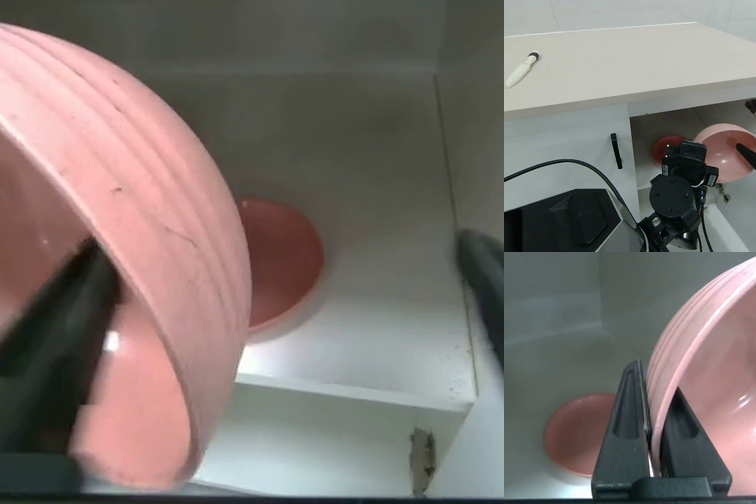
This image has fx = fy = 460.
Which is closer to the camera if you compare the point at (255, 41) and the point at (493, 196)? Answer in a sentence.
Comparing the point at (255, 41) and the point at (493, 196), the smaller distance from the camera belongs to the point at (493, 196).

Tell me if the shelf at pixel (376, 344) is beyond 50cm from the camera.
No

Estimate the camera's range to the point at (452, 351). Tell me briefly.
The camera depth at the point at (452, 351) is 36.8cm.

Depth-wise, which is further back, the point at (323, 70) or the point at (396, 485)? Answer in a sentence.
Between the point at (323, 70) and the point at (396, 485), the more distant from the lens is the point at (323, 70).

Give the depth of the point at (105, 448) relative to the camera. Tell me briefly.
The point at (105, 448) is at a depth of 15.9cm.

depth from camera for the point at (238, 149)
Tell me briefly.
The point at (238, 149) is at a depth of 61.8cm.

